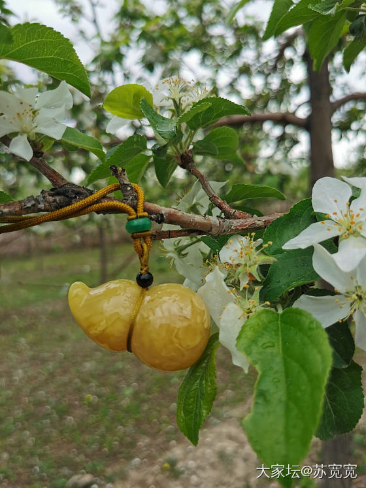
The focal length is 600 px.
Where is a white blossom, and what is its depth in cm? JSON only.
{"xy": [225, 313], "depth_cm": 21.0}
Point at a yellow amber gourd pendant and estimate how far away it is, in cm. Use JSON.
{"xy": [148, 319], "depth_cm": 20.9}
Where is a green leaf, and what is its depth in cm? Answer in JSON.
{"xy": [285, 382], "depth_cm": 17.9}
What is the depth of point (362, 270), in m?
0.203
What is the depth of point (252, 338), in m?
0.191
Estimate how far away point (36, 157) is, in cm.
23.3
